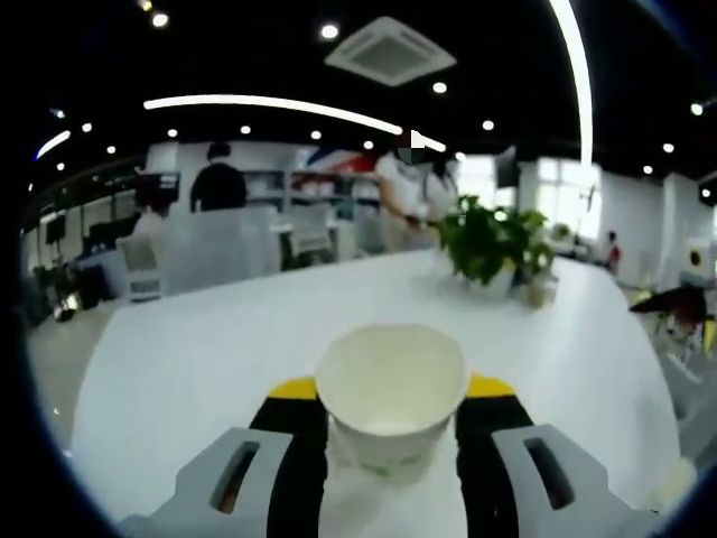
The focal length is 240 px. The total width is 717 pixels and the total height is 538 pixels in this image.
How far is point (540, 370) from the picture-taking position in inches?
13.30

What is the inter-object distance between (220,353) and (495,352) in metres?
0.522

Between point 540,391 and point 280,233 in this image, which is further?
point 280,233

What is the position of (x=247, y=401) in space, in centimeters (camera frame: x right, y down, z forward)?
(-18.9, 17.5, 26.0)

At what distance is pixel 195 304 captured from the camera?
0.530 metres

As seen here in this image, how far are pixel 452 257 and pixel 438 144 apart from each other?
514.9cm

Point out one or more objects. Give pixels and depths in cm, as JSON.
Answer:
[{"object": "plant", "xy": [487, 241], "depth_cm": 57.9}, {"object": "white table", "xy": [191, 360], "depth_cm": 31.1}, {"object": "white paper cup", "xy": [390, 387], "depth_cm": 12.7}]

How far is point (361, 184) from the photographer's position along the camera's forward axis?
588.2 centimetres

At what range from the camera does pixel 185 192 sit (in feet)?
10.537

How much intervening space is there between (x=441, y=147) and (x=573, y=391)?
5.736m

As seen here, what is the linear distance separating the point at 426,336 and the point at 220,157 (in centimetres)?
232.3

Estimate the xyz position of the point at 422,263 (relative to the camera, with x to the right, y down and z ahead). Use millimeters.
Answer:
(182, -54, 1074)

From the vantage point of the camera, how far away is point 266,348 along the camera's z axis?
0.393 metres

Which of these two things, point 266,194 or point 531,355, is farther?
point 266,194

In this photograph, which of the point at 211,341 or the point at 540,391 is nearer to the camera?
the point at 540,391

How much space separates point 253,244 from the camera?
793 mm

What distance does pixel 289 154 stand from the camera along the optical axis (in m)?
4.563

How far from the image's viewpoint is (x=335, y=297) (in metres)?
0.656
